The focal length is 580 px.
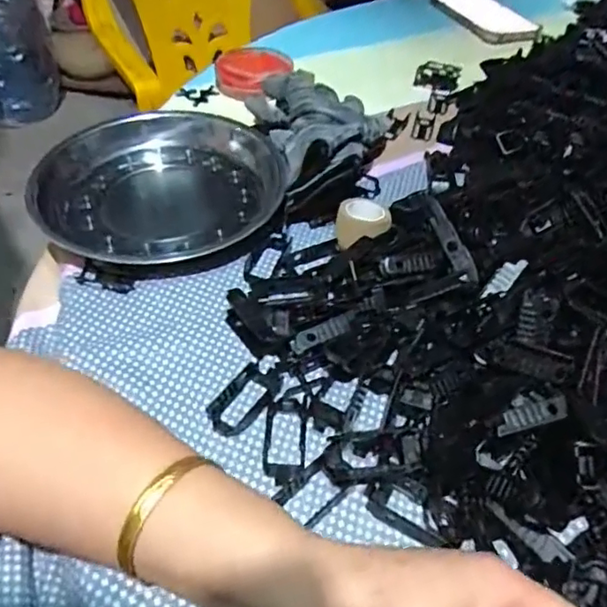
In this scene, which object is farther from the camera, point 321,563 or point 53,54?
point 53,54

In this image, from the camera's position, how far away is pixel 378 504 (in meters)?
0.295

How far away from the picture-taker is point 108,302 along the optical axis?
1.286 ft

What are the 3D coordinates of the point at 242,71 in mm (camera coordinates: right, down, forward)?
(-62, -236, 591)

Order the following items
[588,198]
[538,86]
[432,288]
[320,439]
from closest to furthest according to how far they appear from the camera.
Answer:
1. [320,439]
2. [432,288]
3. [588,198]
4. [538,86]

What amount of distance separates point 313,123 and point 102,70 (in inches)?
82.26

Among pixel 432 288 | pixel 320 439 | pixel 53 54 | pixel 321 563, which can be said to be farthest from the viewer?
pixel 53 54

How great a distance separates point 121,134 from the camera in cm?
50.3

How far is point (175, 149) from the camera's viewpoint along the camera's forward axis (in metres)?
0.500

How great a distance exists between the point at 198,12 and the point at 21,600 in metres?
1.510

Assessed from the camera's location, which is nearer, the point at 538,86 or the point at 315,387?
the point at 315,387

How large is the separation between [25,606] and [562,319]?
0.333 m

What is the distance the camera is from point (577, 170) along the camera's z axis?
44.2 centimetres

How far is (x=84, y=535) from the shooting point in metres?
0.246

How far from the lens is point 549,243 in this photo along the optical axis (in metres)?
0.389

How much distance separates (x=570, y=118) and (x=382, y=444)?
1.156 ft

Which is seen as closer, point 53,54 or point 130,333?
point 130,333

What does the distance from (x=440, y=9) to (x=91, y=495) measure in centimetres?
78.8

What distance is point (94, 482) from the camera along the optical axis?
24.5 cm

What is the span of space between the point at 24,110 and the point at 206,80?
199.6cm

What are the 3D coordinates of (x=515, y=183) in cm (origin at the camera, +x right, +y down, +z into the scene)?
(16.1, -9.1, 44.2)

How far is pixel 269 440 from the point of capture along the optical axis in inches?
12.39

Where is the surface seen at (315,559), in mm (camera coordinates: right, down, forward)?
(4, 91, 206)
